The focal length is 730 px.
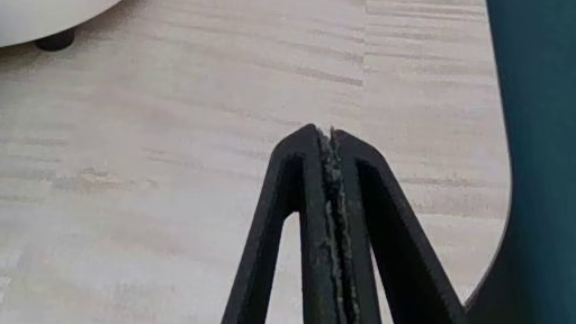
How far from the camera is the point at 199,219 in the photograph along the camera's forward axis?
0.294 meters

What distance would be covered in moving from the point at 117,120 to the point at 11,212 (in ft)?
0.217

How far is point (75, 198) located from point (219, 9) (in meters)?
0.149

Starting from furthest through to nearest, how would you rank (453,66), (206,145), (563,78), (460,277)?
(563,78) > (453,66) > (206,145) > (460,277)

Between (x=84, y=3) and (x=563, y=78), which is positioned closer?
(x=84, y=3)

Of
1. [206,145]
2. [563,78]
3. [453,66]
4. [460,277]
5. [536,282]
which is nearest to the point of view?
[460,277]

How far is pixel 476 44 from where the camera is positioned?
385 mm

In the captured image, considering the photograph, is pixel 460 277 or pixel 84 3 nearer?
pixel 460 277

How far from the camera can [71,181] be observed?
0.306 m

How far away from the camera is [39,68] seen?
0.356 m

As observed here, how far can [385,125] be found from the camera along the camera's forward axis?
0.338 metres

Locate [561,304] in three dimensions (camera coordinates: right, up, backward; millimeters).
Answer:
(246, -129, -660)

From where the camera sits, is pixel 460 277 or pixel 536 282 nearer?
pixel 460 277

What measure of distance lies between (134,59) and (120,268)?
12.9 cm

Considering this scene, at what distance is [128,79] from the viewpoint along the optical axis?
1.159 ft

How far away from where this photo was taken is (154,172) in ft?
1.020

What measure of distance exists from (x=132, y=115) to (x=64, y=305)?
0.104 m

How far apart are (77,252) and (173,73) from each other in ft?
0.373

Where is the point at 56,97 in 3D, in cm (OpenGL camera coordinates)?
(-11.1, 3.1, -34.2)

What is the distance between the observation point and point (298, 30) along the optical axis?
387mm

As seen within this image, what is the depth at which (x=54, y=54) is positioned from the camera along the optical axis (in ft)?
1.196

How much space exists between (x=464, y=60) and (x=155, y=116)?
0.159 metres

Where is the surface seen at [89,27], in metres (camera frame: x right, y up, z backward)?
(-0.107, 0.071, -0.381)
